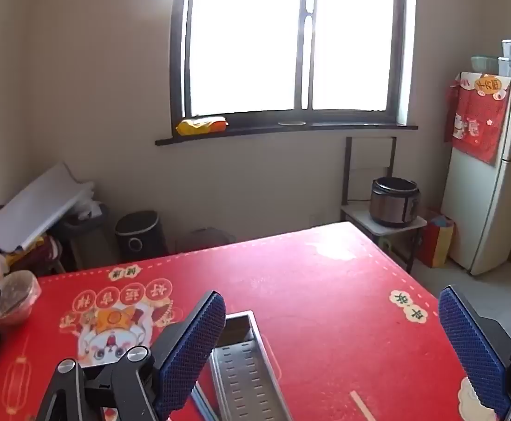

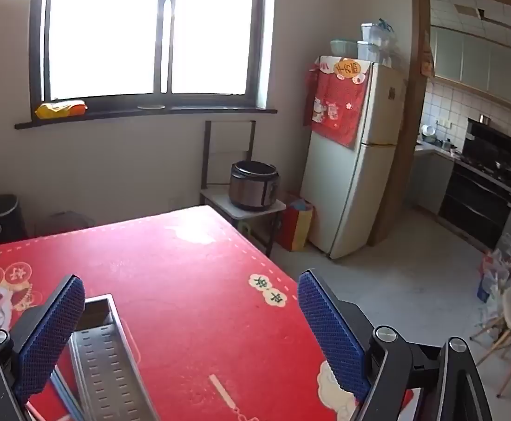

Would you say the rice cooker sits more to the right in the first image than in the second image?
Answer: yes
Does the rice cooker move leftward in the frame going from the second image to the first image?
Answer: no
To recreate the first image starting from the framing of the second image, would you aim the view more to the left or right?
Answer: left
